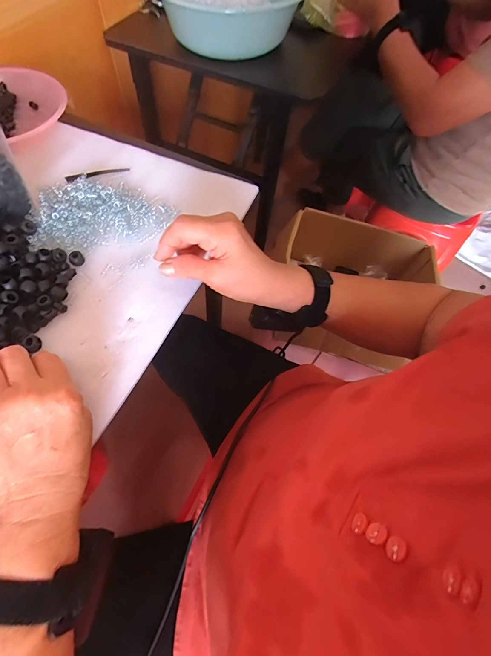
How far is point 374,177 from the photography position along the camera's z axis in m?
0.872

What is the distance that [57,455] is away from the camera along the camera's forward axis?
23.2 cm

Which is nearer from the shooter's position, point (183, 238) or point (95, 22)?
point (183, 238)

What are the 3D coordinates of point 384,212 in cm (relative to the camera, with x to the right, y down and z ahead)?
(41.1, -34.7, 98.3)

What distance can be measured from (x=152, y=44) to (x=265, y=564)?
97.7cm

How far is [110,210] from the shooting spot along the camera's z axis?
15.57 inches

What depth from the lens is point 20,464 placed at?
8.72 inches

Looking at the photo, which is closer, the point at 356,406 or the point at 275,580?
the point at 275,580

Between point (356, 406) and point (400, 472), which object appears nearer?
point (400, 472)

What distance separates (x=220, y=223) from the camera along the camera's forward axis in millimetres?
288

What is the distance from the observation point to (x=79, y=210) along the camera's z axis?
15.23 inches

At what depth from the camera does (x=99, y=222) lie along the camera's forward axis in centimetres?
39.0

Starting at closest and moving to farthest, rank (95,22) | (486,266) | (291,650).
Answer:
(291,650) → (95,22) → (486,266)

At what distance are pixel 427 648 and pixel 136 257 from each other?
0.382 meters

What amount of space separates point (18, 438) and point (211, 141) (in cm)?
118.6

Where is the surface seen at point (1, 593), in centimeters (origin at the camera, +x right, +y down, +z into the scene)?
(-15.5, 16.7, 19.8)

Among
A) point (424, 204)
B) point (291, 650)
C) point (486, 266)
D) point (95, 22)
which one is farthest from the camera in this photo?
point (486, 266)

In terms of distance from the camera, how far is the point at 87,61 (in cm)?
62.0

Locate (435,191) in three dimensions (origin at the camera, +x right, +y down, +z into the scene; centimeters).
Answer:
(45.5, -33.2, 79.9)

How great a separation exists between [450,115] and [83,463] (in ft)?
2.770

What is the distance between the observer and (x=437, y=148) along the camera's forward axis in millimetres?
749

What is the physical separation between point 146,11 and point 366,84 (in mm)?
534

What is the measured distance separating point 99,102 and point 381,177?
2.350ft
